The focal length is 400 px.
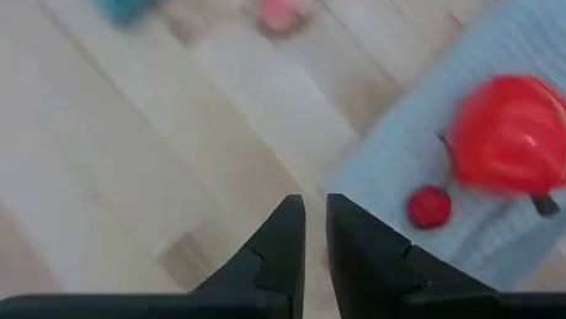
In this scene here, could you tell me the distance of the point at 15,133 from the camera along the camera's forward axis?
0.227 m

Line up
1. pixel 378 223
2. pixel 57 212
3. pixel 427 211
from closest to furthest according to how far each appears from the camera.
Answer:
pixel 378 223, pixel 427 211, pixel 57 212

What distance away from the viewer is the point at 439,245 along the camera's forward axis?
0.205 meters

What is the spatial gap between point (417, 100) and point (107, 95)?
0.173 meters

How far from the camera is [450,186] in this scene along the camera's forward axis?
209mm

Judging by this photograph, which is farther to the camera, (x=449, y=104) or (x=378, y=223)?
(x=449, y=104)

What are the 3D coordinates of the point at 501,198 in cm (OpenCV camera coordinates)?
(11.4, 2.0, 21.1)

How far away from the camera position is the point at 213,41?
0.228 metres

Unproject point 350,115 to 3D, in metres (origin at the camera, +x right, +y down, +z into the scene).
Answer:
(0.038, -0.025, 0.228)

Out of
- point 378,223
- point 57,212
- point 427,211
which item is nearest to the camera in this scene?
point 378,223

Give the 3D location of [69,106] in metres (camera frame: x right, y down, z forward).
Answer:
(-0.123, -0.030, 0.227)

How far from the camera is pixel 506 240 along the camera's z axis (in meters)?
0.212

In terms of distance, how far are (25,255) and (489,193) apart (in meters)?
0.257

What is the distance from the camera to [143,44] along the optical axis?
0.746 feet

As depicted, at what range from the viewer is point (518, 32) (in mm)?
211

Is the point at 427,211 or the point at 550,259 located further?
the point at 550,259

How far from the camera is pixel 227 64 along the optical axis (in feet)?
0.747

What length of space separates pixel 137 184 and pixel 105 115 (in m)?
0.044

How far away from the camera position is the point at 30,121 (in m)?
0.227

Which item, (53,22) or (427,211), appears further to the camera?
(53,22)

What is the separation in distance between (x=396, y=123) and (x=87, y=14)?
187 millimetres

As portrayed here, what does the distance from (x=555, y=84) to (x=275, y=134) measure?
151 mm

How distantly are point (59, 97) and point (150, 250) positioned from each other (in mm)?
102
